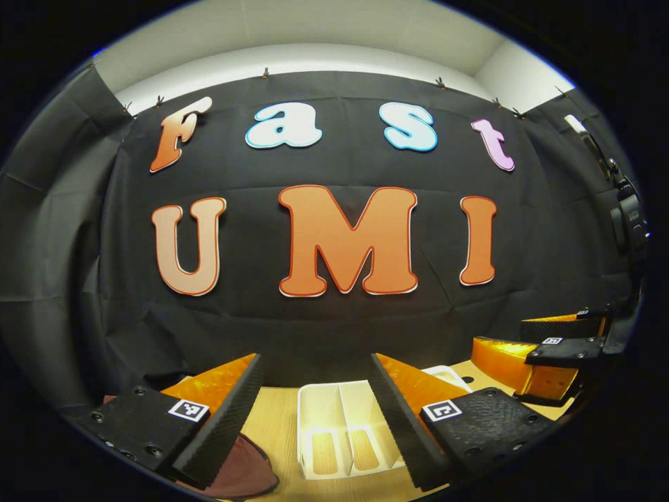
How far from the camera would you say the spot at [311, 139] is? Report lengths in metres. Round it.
About 0.56 m.
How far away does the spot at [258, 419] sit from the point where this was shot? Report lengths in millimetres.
About 427 mm.
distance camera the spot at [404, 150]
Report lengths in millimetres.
About 582 mm.
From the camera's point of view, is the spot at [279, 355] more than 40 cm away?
Yes.
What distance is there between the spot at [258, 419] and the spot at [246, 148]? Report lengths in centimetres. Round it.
About 89 cm.
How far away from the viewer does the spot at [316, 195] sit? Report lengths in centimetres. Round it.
About 55 cm.
